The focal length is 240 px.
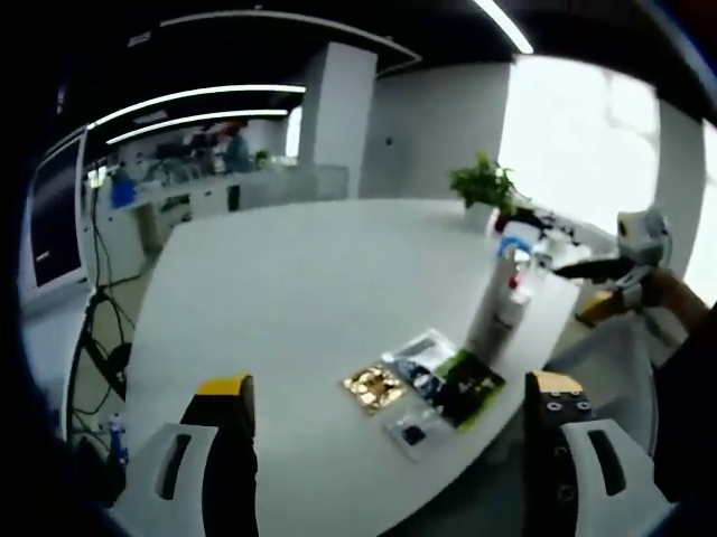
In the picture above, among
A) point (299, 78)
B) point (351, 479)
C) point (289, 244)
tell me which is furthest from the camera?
point (299, 78)

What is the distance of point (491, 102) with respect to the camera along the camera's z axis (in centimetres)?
186.8

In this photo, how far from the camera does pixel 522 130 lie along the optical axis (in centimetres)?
176.1

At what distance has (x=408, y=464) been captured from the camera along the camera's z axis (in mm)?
193

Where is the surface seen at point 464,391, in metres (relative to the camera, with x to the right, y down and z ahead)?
(0.112, 0.157, 0.284)

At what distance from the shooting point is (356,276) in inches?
20.92

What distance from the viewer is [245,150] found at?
9.287 ft

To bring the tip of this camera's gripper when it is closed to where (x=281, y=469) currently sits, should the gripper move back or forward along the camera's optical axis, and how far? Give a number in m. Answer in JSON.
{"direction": "forward", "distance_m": 0.042}

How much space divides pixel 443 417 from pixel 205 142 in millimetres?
5064

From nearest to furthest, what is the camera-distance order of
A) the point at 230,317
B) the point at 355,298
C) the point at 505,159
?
the point at 230,317 → the point at 355,298 → the point at 505,159

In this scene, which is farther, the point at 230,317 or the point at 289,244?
the point at 289,244

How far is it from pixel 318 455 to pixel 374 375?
137 mm

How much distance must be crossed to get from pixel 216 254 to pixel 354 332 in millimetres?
477

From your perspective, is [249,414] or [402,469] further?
[402,469]

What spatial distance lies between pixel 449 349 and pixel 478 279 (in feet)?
0.99

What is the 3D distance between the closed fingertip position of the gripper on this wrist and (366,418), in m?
0.17

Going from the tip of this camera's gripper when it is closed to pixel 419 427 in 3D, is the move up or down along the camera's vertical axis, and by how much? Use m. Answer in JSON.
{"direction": "down", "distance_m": 0.128}

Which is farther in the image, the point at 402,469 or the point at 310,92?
the point at 310,92

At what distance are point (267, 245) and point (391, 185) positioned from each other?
9.393 feet

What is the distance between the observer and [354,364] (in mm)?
315

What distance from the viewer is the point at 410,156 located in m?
2.83

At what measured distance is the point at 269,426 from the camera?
0.21 m

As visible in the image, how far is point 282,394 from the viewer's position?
0.25m

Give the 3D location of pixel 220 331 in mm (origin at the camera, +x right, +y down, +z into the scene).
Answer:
(-266, 92, 319)

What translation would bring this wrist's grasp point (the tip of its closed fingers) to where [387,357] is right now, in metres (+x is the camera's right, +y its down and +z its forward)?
(0.010, 0.068, 0.208)

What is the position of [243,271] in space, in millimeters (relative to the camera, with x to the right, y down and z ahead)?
(-322, -10, 490)

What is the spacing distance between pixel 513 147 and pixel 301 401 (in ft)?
8.65
